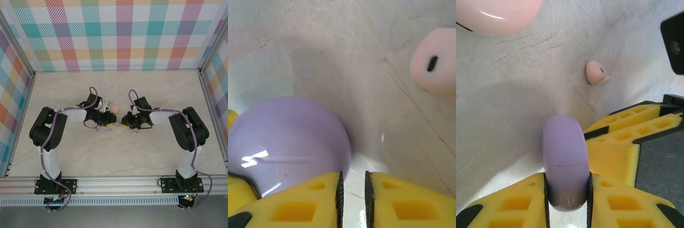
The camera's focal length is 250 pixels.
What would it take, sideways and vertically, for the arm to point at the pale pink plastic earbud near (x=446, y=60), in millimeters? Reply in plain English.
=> Shift it 19 millimeters to the right and 54 millimeters up.
